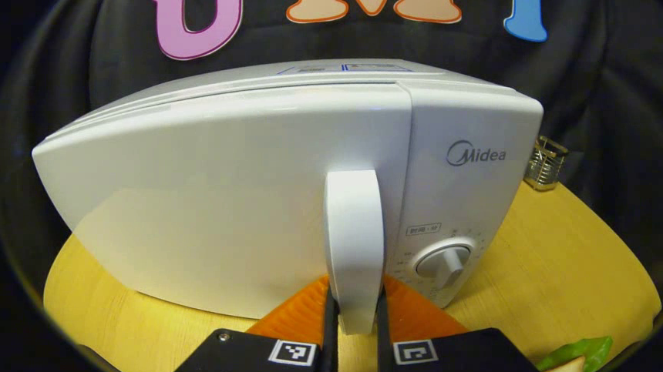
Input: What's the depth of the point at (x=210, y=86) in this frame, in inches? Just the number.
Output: 4.8
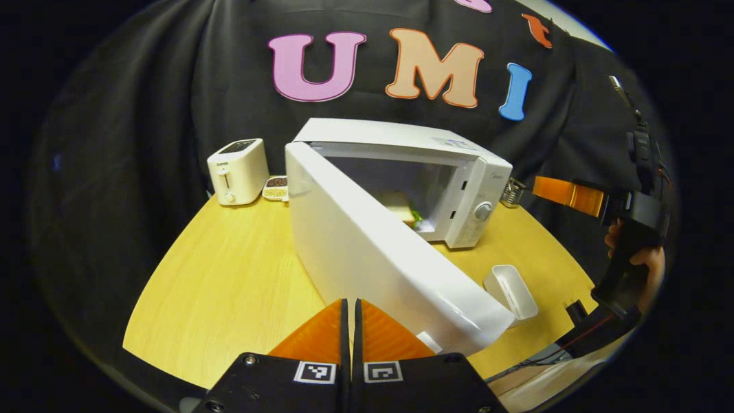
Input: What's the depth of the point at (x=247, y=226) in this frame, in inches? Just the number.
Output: 11.4
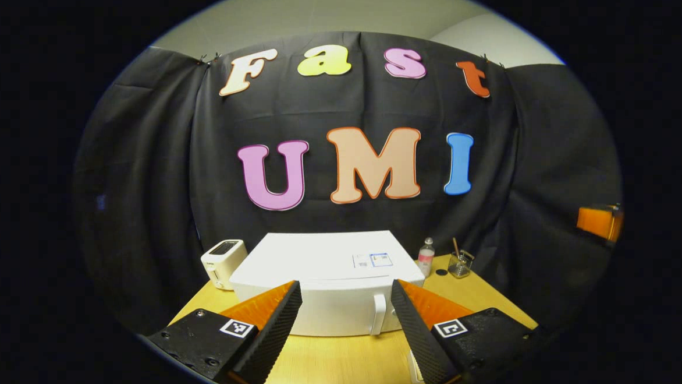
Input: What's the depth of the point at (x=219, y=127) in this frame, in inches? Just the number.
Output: 27.7
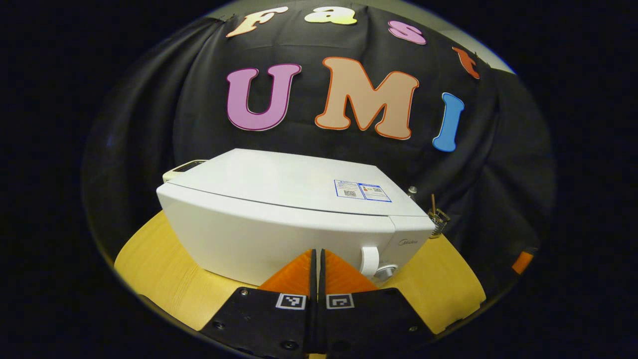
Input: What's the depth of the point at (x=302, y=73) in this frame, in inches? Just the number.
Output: 9.9
